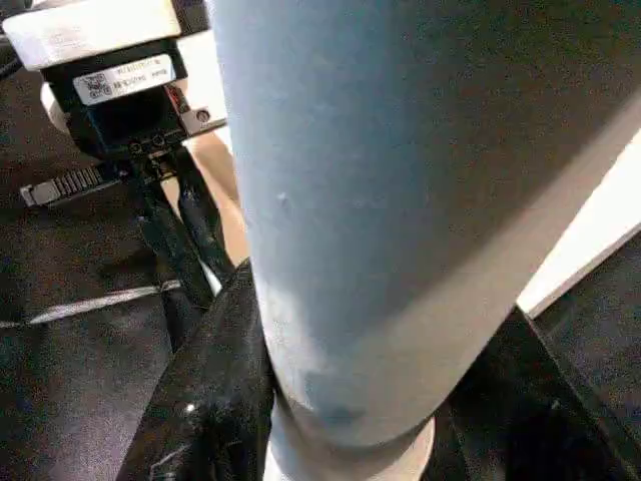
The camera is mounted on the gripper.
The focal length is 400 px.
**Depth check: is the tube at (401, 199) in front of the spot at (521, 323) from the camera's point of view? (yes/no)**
Yes.

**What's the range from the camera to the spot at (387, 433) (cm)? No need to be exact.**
8

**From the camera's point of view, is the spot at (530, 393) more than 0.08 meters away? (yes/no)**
No.

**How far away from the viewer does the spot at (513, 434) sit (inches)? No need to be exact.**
3

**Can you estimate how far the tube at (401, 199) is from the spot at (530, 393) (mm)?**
43

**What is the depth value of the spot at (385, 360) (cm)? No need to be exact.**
6

